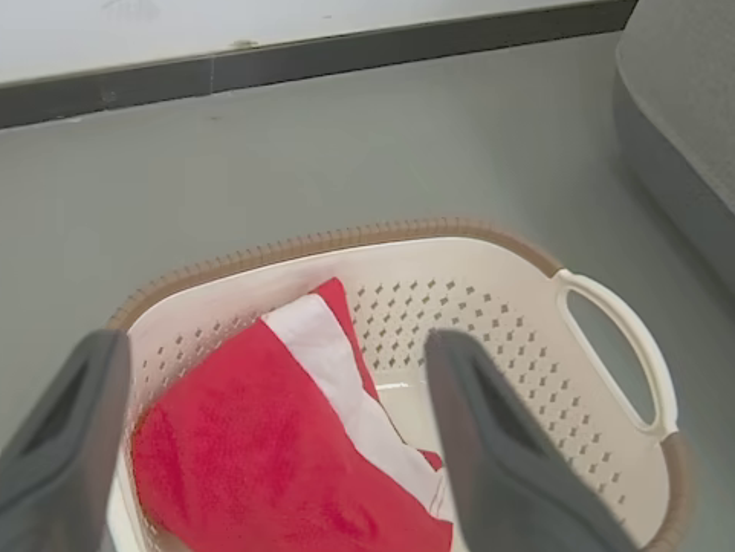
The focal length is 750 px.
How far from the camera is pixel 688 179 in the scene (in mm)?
644

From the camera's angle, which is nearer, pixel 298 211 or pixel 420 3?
pixel 298 211

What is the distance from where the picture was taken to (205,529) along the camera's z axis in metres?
0.437

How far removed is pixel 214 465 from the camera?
0.439 metres

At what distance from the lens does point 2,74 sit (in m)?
0.639

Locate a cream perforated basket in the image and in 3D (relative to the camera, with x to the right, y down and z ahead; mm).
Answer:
(631, 453), at (144, 97, 435)

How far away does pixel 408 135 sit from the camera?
76.7 centimetres

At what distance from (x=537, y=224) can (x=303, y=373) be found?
0.338 metres

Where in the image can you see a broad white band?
[350,387]

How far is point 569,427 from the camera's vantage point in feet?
1.581

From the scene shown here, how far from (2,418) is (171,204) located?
0.767 ft

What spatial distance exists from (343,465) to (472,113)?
454mm

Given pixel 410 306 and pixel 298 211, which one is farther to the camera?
pixel 298 211

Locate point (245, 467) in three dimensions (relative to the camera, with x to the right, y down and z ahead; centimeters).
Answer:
(-7.1, 11.2, 44.4)

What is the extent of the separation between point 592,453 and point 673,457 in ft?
0.211

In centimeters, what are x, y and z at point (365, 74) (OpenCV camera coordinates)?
(-0.2, -21.8, 81.6)

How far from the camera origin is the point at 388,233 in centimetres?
46.6

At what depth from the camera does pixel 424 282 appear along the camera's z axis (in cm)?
51.1
